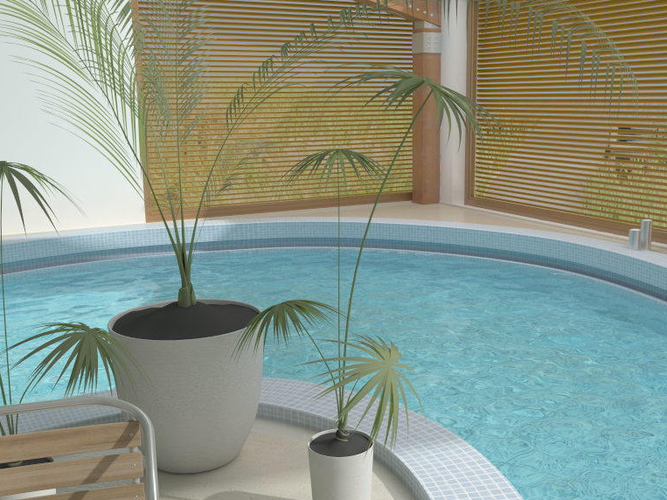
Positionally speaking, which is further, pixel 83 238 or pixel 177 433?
pixel 83 238

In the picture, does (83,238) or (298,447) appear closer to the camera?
(298,447)

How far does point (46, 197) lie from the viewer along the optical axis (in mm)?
9475

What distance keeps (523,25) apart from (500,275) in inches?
159

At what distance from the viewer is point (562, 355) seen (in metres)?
5.52

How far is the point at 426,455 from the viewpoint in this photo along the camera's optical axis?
329 centimetres

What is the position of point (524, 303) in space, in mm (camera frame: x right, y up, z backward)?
(1730, -486, -6919)

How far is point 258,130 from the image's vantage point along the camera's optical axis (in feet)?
57.2

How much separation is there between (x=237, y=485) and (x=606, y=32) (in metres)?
7.61

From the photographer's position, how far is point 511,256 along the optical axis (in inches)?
344

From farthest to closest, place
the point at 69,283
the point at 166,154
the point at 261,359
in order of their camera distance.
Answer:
the point at 166,154
the point at 69,283
the point at 261,359

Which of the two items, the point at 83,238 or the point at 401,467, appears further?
the point at 83,238

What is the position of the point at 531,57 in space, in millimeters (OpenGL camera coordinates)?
(2627, 2552, -10165)

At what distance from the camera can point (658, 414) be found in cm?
445

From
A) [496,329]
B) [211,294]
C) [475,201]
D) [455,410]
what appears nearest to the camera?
[455,410]

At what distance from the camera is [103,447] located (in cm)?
225

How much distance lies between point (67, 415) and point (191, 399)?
992mm

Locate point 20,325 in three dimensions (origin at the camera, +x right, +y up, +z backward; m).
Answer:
(-2.60, -0.63, -6.59)

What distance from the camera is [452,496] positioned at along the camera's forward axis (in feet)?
9.68

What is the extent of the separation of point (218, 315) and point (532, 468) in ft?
5.84

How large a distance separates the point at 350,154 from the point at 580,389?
2783 millimetres

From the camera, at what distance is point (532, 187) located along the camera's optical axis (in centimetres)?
1612

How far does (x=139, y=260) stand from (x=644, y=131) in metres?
5.97
